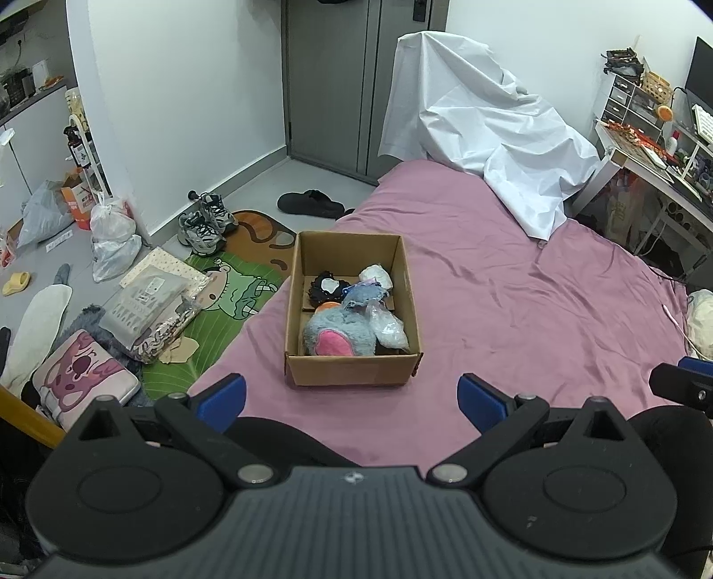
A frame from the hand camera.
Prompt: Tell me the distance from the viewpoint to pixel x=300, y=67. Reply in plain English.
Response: Pixel x=300, y=67 lies at roughly 1.265 m from the camera.

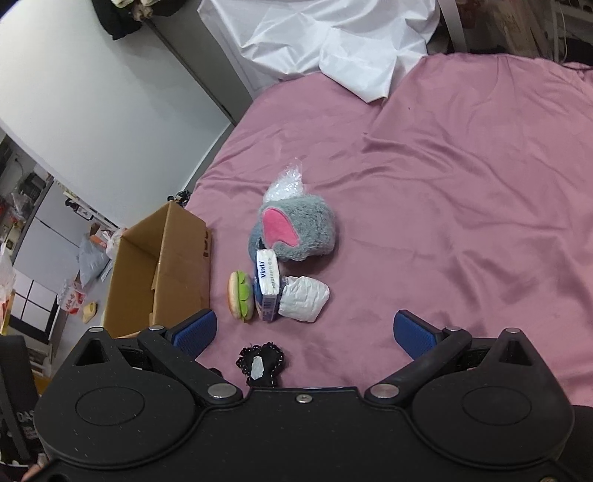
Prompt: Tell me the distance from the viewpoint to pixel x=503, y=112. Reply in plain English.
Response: Pixel x=503, y=112 lies at roughly 0.262 m from the camera.

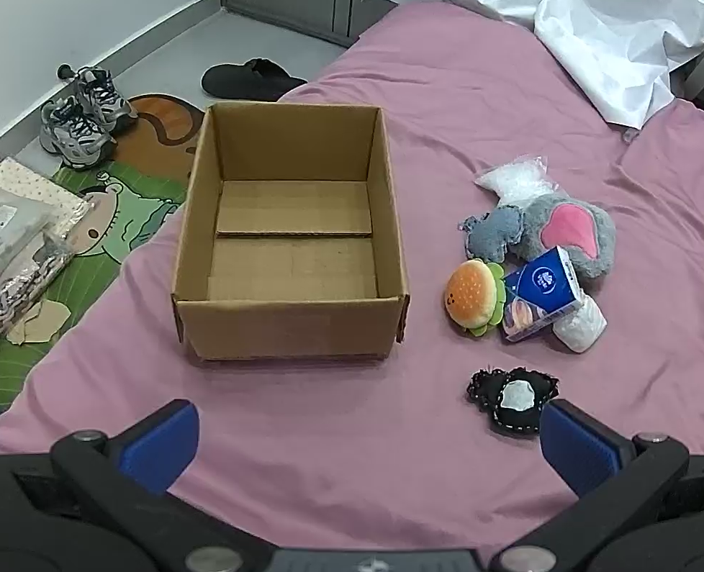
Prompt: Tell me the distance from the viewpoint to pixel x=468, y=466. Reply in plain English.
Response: Pixel x=468, y=466 lies at roughly 0.359 m from the camera.

